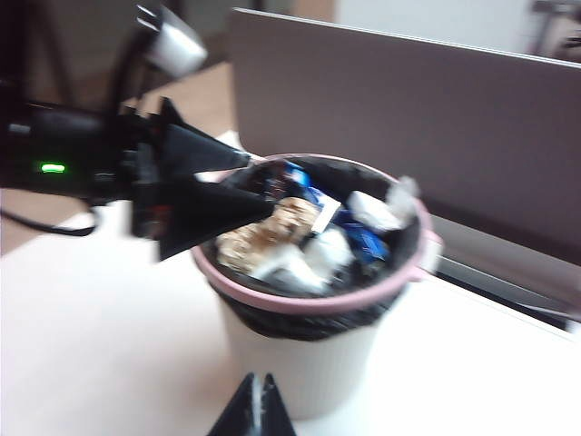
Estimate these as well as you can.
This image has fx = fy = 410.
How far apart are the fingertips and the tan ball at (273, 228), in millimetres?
312 millimetres.
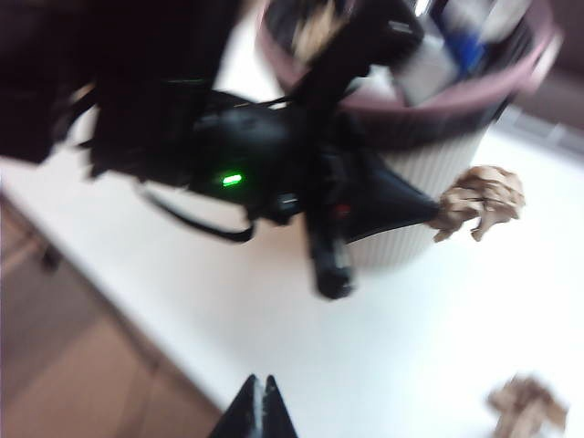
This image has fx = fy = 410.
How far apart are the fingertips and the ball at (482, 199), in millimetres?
221 millimetres.
